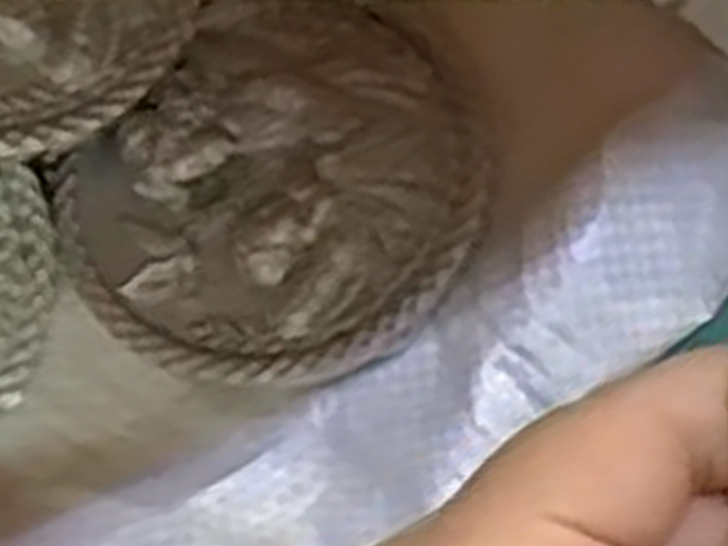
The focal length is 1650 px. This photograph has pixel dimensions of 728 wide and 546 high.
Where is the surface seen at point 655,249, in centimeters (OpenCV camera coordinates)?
(4.8, -0.4, 26.7)

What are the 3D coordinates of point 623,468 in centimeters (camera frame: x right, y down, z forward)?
(3.1, 2.3, 19.5)

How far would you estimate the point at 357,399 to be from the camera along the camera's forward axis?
27.4 centimetres

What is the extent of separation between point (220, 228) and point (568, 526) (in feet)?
0.37

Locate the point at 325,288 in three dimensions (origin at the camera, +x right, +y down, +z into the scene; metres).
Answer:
(-0.006, 0.003, 0.275)

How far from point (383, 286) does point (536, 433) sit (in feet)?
0.25

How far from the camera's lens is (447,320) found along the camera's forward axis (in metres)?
0.27

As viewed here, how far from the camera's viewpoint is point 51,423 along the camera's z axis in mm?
281

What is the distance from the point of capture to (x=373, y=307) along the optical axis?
0.896ft

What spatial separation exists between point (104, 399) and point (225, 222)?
0.04 m

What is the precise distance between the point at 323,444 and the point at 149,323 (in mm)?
36

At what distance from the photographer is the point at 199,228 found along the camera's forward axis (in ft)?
0.93

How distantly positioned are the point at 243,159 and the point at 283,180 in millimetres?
11

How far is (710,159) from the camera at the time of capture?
270 mm

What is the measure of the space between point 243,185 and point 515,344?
5.8 cm

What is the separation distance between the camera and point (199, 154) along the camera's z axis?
28.5 centimetres

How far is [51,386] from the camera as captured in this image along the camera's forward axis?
0.28m

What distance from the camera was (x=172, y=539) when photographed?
255 millimetres
